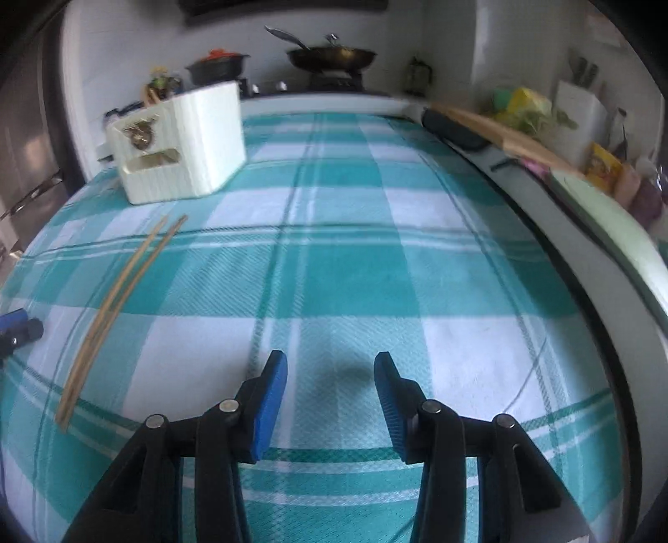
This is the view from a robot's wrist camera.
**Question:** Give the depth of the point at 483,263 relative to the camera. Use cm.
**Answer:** roughly 18.9 cm

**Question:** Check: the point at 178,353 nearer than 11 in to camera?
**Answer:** yep

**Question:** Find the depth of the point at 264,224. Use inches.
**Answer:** roughly 8.7 in

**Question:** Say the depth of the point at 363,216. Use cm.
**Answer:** roughly 22.9 cm

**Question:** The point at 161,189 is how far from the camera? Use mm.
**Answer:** roughly 251 mm

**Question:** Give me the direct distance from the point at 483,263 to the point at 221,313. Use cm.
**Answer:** roughly 20.7 cm

